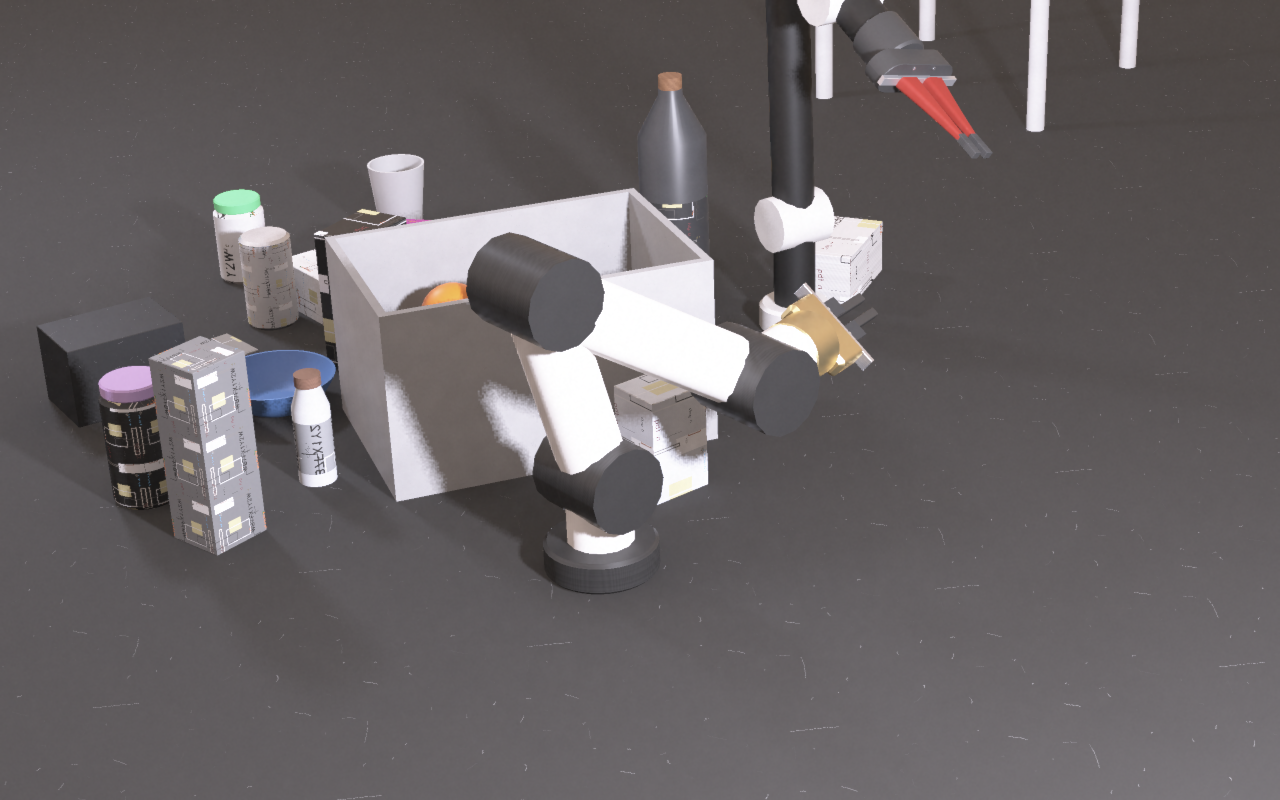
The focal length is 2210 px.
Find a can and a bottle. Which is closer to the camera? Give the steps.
Can: pixel (268, 278), depth ≈ 284.1 cm
Bottle: pixel (312, 430), depth ≈ 243.7 cm
Comparison: 243.7 < 284.1
Closer: bottle
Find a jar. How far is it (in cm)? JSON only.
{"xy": [232, 225], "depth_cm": 298.3}
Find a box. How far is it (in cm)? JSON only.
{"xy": [665, 430], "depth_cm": 236.8}
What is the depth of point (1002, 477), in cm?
242.4
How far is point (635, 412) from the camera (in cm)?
237.2
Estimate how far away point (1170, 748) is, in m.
1.946
